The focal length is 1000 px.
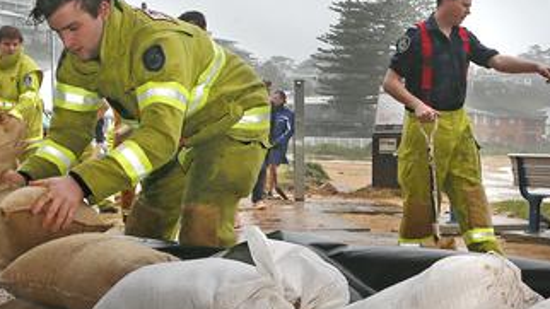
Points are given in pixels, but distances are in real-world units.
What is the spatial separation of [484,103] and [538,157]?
62.3m

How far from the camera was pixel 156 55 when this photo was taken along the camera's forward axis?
11.1ft

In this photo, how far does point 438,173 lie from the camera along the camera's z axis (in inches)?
220

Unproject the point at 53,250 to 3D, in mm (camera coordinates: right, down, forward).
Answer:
(-655, 283, 2978)

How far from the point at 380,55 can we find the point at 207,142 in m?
52.6

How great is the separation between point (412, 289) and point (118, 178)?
144 cm

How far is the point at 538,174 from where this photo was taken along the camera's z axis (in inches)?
359

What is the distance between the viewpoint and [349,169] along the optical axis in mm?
31053

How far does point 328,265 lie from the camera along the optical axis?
2716 mm

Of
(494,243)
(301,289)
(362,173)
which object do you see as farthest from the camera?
(362,173)

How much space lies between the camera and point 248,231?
8.73ft

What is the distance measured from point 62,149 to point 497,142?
2575 inches

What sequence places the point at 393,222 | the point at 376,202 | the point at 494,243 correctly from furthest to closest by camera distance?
the point at 376,202 → the point at 393,222 → the point at 494,243

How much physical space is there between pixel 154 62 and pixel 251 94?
0.64 metres

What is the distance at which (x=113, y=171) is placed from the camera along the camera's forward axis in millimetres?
3169

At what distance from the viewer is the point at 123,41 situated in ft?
11.7

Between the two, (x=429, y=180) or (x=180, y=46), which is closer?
(x=180, y=46)

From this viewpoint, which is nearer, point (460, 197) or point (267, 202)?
point (460, 197)

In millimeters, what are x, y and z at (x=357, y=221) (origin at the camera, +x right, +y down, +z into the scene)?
(954, 767, 11486)

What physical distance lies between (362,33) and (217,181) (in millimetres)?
53676

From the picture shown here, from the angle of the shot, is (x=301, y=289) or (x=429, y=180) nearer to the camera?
(x=301, y=289)

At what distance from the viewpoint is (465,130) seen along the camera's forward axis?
565cm

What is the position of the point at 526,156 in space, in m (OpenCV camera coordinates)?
(2.32, 0.02, 9.15)
